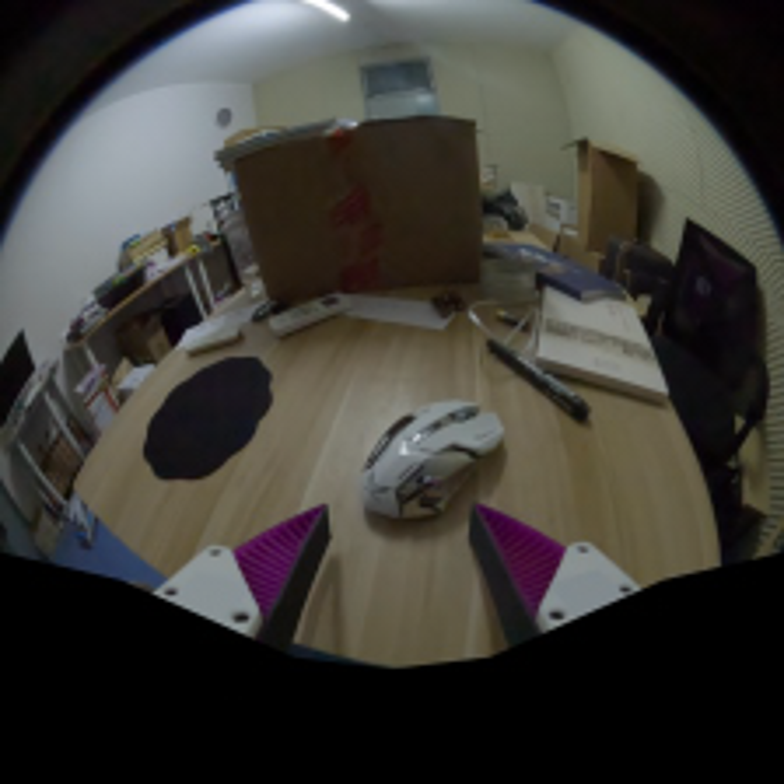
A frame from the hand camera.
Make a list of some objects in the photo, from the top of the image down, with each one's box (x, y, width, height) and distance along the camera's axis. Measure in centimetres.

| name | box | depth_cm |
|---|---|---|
| cardboard box | [234, 116, 249, 185] | 42.5 |
| clear plastic bottle | [220, 210, 46, 88] | 53.4 |
| cardboard box | [556, 228, 46, 45] | 188.6 |
| dark blue book | [483, 242, 143, 59] | 48.0 |
| white book | [536, 287, 132, 115] | 31.8 |
| white remote control | [270, 294, 80, 42] | 45.3 |
| white paper sheet | [346, 294, 109, 35] | 47.1 |
| white paper sheet | [178, 301, 84, 49] | 55.5 |
| cardboard box | [116, 315, 56, 49] | 164.7 |
| black pen | [486, 340, 102, 80] | 25.6 |
| black mouse pad | [144, 357, 129, 123] | 32.7 |
| white computer mouse | [360, 399, 144, 119] | 19.9 |

